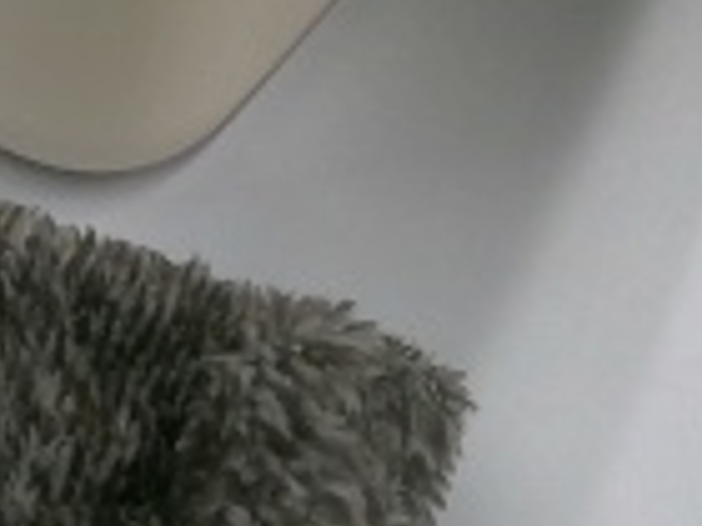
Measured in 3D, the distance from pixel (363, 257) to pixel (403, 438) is 8 centimeters.
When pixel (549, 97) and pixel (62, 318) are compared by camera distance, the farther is pixel (549, 97).
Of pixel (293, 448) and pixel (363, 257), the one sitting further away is pixel (363, 257).
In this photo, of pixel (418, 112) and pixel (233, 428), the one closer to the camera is pixel (233, 428).
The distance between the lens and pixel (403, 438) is 15 centimeters.
